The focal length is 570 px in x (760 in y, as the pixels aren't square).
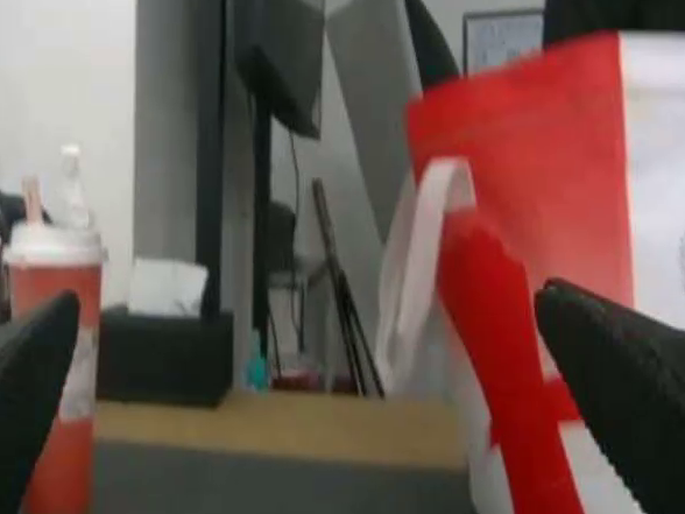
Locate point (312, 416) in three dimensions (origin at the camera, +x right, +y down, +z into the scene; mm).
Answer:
(-44, 171, 810)

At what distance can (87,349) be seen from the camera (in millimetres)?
469

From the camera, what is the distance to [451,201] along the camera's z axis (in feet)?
1.25

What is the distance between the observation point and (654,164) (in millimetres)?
326

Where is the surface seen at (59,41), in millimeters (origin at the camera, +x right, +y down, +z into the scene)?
(-481, -277, 899)

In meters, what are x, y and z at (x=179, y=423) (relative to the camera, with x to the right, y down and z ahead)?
(-0.219, 0.169, 0.741)

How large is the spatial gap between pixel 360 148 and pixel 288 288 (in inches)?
18.74

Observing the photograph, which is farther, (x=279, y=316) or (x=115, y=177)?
(x=279, y=316)

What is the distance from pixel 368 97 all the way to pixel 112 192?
3.976 feet

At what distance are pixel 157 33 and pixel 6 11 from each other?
10.31 inches

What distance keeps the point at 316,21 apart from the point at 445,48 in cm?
54.4

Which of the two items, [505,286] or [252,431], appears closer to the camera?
[505,286]

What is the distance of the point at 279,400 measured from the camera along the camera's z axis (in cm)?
87.4

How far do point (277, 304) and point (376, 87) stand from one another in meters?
0.66

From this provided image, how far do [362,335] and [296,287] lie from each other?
1.04 m

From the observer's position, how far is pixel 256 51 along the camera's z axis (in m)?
0.88

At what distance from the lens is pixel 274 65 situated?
3.257ft

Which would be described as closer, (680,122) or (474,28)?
(680,122)

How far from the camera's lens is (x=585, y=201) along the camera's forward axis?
1.090 ft

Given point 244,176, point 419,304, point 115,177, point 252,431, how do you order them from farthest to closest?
point 244,176 → point 115,177 → point 252,431 → point 419,304

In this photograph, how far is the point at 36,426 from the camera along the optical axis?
0.306 ft

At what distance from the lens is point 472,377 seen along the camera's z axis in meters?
0.40

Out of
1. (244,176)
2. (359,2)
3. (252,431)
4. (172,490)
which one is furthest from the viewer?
(359,2)
